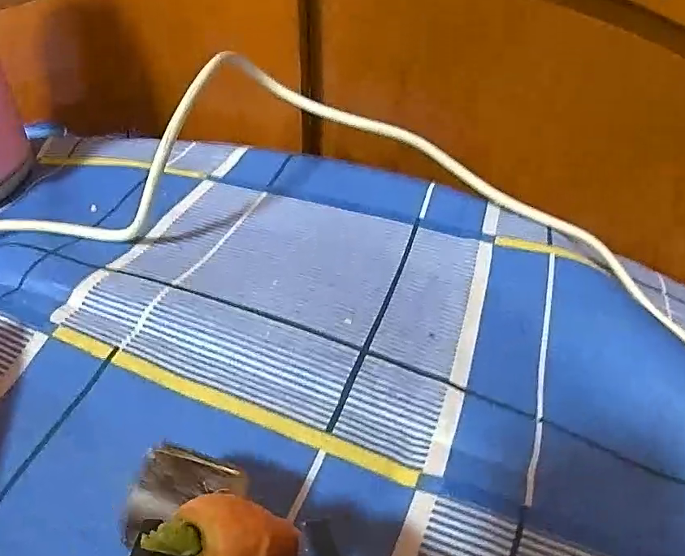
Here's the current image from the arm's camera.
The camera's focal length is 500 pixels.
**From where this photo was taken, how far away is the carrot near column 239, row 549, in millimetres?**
98 mm

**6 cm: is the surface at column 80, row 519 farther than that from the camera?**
yes

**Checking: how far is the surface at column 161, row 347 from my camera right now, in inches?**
7.7 in

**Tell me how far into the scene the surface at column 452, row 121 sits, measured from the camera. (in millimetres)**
327 mm

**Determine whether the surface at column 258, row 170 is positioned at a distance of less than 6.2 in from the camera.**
no

